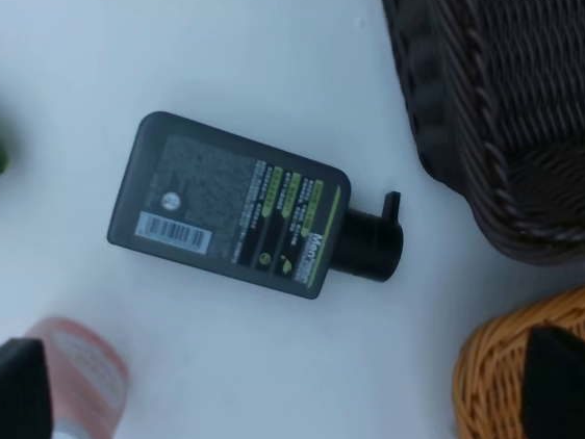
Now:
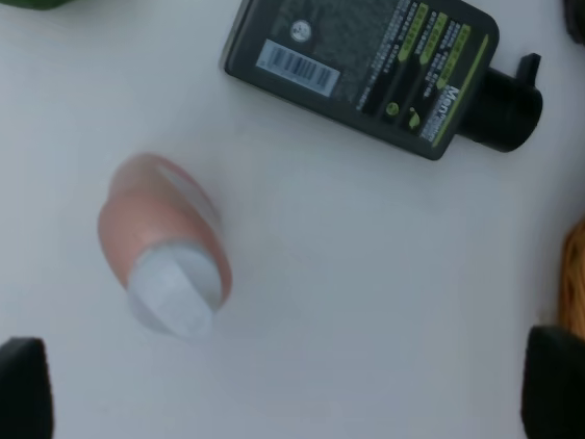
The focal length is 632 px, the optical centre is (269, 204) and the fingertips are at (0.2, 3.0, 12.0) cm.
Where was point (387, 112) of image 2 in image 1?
[261, 262]
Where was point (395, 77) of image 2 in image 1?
[262, 231]
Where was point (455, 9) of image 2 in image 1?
[307, 168]
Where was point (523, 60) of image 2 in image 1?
[386, 199]
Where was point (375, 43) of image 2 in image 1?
[239, 204]
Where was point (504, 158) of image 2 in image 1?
[383, 286]
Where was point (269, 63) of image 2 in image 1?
[146, 231]
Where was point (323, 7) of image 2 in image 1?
[188, 180]
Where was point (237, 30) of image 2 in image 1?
[115, 206]
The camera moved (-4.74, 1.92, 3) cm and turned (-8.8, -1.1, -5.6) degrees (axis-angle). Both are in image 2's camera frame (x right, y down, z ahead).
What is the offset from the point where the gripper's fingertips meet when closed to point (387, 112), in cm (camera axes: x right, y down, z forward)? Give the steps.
Same point in image 1: (261, 262)
Lens distortion: small
Without the rotation = (261, 262) rotated by (8.8, 1.1, 5.6) degrees = (272, 164)
Disparity in x = 272 - 387 = -115 px
Pixels from centre = 272 - 269 = 3 px
Depth = (focal length · move right - pixels from centre · move ahead) / disparity = (632 · (-4.74) - 3 · 3) / (-115) = (-2995.68 - 9) / (-115) = -3004.68 / (-115) = 26.1 cm
Right of the camera = (x - centre x) · depth / focal length = (387 - 269) · 26.1 / 632 = 4.9 cm
Down from the camera = (y - centre y) · depth / focal length = (112 - 204) · 26.1 / 632 = -3.8 cm
From the fingertips = (right, down, depth) - fingertips = (4.9, -3.8, 26.1) - (0.2, 3.0, 12.0) = (4.7, -6.8, 14.1) cm
Between the fingers? no
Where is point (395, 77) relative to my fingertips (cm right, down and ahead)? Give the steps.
Same point in image 1: (262, 231)
Lens distortion: small
Without the rotation = (262, 231) rotated by (8.8, 1.1, 5.6) degrees = (276, 134)
Disparity in x = 276 - 395 = -119 px
Pixels from centre = 276 - 269 = 7 px
Depth = (focal length · move right - pixels from centre · move ahead) / disparity = (632 · (-4.74) - 7 · 3) / (-119) = (-2995.68 - 21) / (-119) = -3016.68 / (-119) = 25.4 cm
Right of the camera = (x - centre x) · depth / focal length = (395 - 269) · 25.4 / 632 = 5.1 cm
Down from the camera = (y - centre y) · depth / focal length = (77 - 204) · 25.4 / 632 = -5.1 cm
From the fingertips = (right, down, depth) - fingertips = (5.1, -5.1, 25.4) - (0.2, 3.0, 12.0) = (4.9, -8.1, 13.4) cm
Between the fingers? no
